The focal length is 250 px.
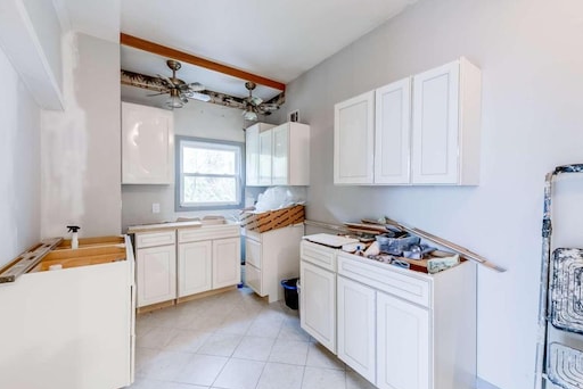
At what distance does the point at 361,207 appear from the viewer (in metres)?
2.56

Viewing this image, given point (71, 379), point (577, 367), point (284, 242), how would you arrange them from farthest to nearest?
point (284, 242), point (71, 379), point (577, 367)

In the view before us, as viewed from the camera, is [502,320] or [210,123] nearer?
[502,320]

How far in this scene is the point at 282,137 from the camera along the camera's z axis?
10.5 ft

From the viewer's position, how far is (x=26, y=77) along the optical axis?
175cm

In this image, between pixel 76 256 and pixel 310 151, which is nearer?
pixel 76 256

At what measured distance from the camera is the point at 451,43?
1.81 metres

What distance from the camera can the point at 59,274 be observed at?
4.89ft

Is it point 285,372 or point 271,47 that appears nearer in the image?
point 285,372

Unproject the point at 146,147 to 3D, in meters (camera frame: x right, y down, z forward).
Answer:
(-1.67, -0.55, 2.96)

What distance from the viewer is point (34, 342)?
1.43 metres

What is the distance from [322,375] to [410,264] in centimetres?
111

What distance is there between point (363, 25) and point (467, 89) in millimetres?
1295

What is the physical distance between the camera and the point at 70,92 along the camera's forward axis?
2363 millimetres

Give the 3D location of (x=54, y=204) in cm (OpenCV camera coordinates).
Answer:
(-213, 8, 234)

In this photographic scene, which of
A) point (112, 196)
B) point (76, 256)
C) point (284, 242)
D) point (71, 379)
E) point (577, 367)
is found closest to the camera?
point (577, 367)

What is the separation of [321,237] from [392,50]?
181 cm

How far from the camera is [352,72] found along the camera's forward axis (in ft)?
8.63

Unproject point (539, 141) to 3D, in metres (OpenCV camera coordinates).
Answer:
(1.44, -0.31, 1.43)

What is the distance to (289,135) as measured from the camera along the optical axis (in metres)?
3.12

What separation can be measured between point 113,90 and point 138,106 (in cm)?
34

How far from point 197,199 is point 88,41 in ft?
6.93

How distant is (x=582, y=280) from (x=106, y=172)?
11.6ft
